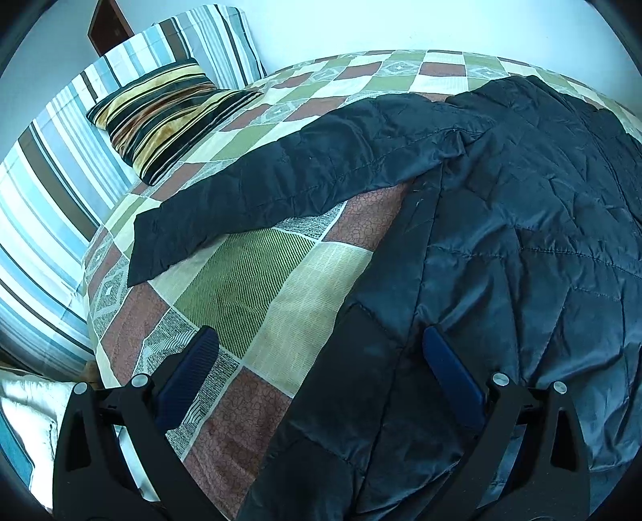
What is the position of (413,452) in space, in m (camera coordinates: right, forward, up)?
(0.034, 0.067, -0.071)

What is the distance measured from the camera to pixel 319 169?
0.211 m

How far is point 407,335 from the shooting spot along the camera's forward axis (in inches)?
3.88

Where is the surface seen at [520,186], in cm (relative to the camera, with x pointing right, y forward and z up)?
(13.3, 12.1, 4.9)

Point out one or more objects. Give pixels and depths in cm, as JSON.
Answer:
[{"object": "checked bedspread", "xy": [257, 297], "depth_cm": 16.9}, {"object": "striped pillow", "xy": [161, 116], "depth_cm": 43.3}]

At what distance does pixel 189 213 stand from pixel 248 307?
5.58 inches

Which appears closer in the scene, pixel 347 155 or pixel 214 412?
pixel 214 412

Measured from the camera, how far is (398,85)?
1.104ft

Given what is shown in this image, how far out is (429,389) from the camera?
8.4cm

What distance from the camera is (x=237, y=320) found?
0.530 ft

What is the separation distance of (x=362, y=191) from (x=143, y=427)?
198mm

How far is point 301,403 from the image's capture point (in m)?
0.088

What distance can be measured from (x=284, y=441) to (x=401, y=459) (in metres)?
0.046

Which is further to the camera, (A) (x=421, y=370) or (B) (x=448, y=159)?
(B) (x=448, y=159)

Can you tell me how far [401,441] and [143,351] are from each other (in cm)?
20.4

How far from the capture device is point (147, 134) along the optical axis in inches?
16.37

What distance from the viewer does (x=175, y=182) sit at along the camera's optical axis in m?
0.374

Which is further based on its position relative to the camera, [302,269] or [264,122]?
[264,122]
